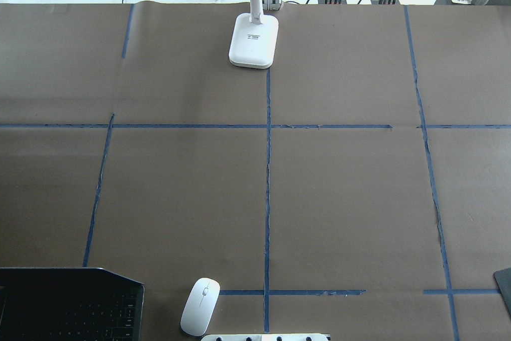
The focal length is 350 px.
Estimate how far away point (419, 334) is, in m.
0.731
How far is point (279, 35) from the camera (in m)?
0.990
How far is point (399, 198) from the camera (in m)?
0.831
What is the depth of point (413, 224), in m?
0.816
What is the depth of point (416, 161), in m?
0.863
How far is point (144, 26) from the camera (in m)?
0.996
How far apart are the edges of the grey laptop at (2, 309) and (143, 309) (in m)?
0.294
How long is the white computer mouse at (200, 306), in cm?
11.5
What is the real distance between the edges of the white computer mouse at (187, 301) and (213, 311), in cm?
5.7
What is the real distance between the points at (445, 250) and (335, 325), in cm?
30.0
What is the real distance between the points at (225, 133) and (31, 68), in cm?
56.5
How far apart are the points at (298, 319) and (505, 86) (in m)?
0.807
